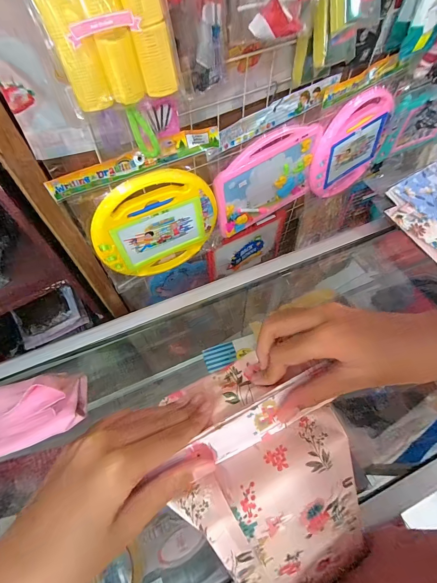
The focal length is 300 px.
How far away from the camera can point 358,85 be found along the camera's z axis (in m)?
0.667

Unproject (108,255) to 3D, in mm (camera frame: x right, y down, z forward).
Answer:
(-238, -77, 646)

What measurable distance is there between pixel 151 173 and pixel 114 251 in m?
0.189

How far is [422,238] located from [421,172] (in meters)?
0.173

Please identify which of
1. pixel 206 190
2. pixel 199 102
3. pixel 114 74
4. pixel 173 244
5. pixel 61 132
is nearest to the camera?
pixel 114 74

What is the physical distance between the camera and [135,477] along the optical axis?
17.1 centimetres

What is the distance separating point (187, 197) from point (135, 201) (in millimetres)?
107

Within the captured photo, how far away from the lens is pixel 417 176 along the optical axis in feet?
1.960

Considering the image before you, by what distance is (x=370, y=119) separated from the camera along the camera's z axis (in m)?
0.762

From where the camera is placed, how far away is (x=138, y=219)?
61.4cm

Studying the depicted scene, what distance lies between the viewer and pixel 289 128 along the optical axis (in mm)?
668

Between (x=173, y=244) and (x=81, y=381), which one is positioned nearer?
(x=81, y=381)

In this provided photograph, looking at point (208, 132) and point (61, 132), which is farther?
point (208, 132)

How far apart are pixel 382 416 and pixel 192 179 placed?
1.907 feet

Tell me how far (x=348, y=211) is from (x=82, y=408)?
110.5 centimetres

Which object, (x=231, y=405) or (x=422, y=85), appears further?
(x=422, y=85)

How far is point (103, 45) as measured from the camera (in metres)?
0.316

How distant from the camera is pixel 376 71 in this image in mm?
663

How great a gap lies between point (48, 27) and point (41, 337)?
77.8cm

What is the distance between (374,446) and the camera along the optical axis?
0.532 metres

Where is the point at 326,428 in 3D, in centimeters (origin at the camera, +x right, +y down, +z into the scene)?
(7.5, 9.6, 20.8)

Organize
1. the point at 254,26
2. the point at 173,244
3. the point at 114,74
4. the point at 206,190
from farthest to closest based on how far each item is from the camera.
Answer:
the point at 173,244
the point at 206,190
the point at 254,26
the point at 114,74

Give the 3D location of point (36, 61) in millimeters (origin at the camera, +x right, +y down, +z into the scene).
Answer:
(-228, -288, 373)
